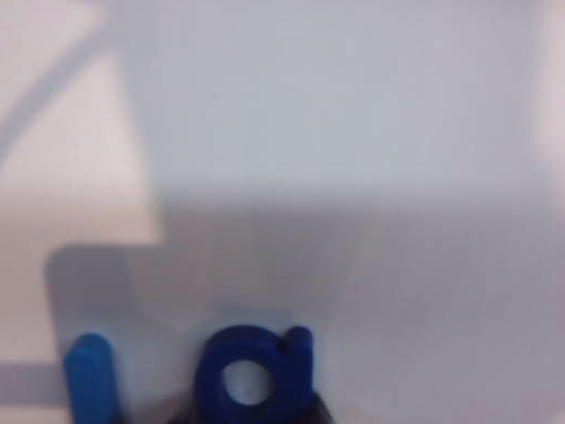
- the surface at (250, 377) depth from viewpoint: 9.7 cm.
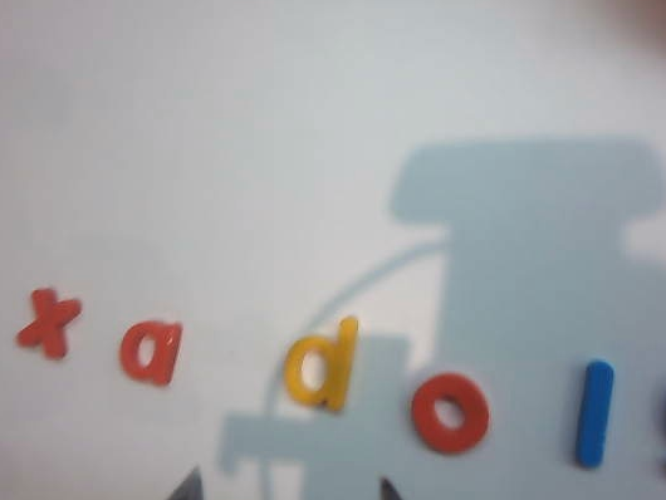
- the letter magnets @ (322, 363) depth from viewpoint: 20.0 cm.
